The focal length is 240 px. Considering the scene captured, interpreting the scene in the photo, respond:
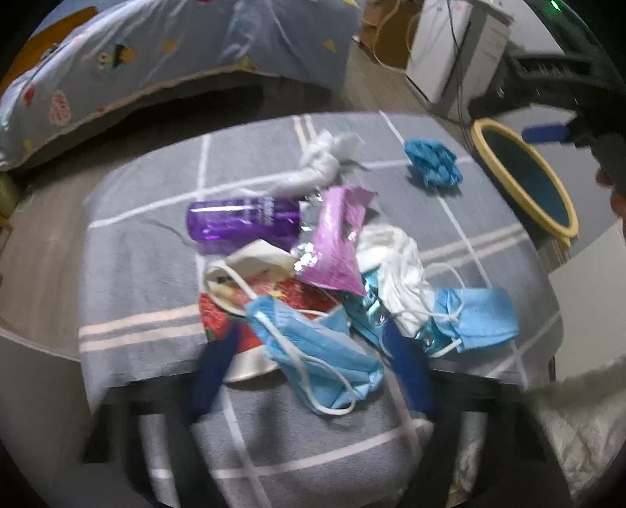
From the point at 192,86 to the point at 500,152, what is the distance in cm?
76.2

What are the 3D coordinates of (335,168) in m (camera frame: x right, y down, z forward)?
(0.021, -0.084, 0.213)

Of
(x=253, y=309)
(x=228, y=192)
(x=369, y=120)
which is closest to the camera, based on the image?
(x=253, y=309)

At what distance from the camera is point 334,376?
0.119 meters

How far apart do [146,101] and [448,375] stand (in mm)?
841

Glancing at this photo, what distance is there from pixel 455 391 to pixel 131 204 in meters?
0.301

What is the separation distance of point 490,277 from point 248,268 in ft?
0.725

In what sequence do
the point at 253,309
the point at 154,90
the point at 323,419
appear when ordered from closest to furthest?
1. the point at 253,309
2. the point at 323,419
3. the point at 154,90

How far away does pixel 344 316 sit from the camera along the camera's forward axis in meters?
0.150

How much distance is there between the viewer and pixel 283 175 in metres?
0.231

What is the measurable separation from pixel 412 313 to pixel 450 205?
14.8cm

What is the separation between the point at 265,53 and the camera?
1.238 ft

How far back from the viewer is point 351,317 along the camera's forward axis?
0.546 ft

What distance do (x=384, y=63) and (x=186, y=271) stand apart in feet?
5.200

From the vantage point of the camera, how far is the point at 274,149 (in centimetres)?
24.8

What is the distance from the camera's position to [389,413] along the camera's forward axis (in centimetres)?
13.8

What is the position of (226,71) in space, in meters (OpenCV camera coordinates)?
(-0.212, -0.458, 0.429)

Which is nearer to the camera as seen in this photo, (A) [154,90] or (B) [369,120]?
(B) [369,120]

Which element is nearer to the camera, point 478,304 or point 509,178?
point 478,304

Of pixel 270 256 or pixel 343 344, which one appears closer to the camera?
pixel 343 344

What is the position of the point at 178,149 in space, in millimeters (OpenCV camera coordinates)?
(-165, -133, 241)

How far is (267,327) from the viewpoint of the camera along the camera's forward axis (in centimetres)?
10.8

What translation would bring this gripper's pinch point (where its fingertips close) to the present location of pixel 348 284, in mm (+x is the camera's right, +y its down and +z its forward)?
(21, -19, 12)

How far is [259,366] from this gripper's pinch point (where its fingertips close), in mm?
46

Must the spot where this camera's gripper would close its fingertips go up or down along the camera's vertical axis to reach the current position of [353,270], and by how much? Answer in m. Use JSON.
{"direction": "up", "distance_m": 0.027}

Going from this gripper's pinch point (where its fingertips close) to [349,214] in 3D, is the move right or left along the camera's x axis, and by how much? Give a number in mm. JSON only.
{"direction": "right", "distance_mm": 28}

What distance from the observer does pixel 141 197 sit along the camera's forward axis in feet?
0.678
